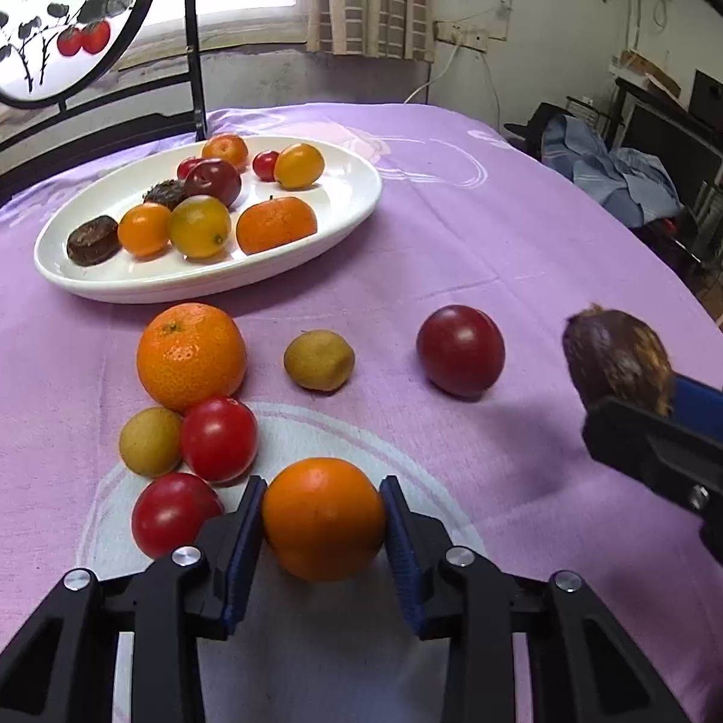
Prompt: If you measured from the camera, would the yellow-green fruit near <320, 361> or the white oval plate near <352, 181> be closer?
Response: The yellow-green fruit.

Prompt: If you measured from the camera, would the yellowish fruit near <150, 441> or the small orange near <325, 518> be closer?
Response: The small orange.

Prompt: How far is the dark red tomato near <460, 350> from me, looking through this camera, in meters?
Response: The camera is 0.140 m from the dark red tomato near <460, 350>.

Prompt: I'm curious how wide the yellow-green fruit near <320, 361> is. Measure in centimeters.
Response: That'd be about 2.8 cm.

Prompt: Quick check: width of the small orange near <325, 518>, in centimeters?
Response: My estimate is 3.5 cm.

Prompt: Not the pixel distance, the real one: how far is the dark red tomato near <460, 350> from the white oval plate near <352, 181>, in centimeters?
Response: About 18.8 cm apart.

